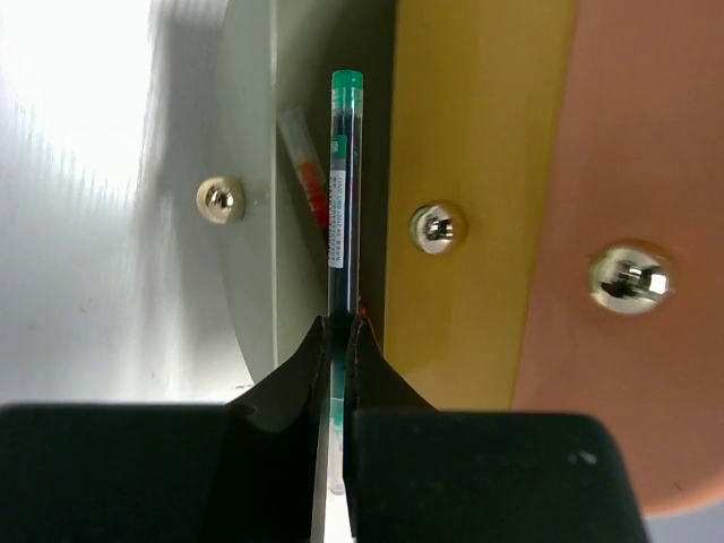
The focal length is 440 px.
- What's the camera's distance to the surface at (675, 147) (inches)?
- 4.5 inches
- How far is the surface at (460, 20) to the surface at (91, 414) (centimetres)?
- 17.1 centimetres
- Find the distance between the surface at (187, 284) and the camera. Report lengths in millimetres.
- 260 millimetres
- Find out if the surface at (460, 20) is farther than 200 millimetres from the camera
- No
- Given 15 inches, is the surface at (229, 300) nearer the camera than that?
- Yes
